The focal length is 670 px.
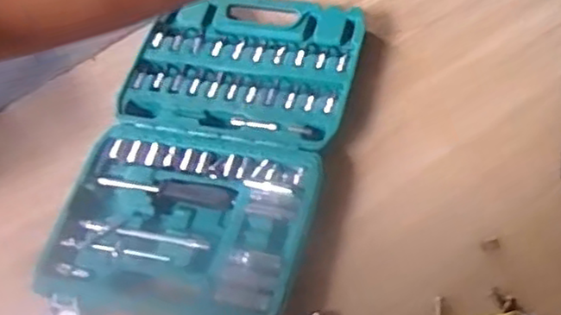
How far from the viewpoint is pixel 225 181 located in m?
0.690

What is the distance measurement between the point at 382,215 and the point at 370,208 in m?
0.014

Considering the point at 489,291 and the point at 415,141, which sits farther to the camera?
the point at 415,141

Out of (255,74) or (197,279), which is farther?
(255,74)

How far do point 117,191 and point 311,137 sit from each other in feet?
0.652

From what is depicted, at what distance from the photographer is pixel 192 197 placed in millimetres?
695

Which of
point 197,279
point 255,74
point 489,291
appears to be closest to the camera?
point 489,291

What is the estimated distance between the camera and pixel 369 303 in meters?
0.603

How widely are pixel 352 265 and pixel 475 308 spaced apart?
12.2 cm

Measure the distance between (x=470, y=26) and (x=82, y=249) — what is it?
0.472 m

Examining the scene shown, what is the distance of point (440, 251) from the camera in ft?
2.022

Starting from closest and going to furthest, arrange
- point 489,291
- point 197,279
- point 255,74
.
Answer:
1. point 489,291
2. point 197,279
3. point 255,74

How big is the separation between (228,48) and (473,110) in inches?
11.05

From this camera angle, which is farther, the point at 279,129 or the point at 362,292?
the point at 279,129

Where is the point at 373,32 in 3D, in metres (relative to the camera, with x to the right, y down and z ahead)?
(0.108, -0.145, 0.780)

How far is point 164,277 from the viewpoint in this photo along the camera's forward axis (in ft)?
2.150

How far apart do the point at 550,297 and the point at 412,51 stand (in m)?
0.321

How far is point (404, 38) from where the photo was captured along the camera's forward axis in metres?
0.763

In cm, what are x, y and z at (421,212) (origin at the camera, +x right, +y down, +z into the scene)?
(13.7, 5.4, 64.3)

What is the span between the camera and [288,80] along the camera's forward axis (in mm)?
736

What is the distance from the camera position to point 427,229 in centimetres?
63.2

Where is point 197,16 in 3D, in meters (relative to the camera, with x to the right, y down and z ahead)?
(-0.090, -0.159, 0.804)

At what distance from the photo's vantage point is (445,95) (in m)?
0.712
